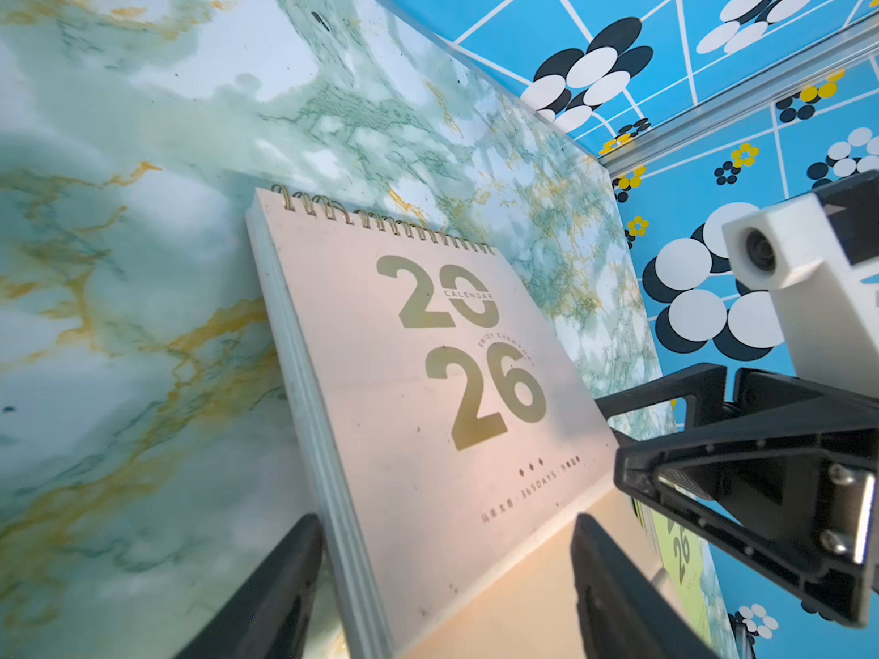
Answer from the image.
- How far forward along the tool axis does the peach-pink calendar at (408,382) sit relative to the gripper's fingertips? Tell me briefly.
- 0.047 meters in the pointing direction.
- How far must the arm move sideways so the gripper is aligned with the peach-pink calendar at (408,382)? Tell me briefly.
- Estimate: 0.011 meters to the left.
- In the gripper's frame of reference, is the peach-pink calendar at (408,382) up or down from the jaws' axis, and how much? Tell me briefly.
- Nudge it 0.010 meters up.
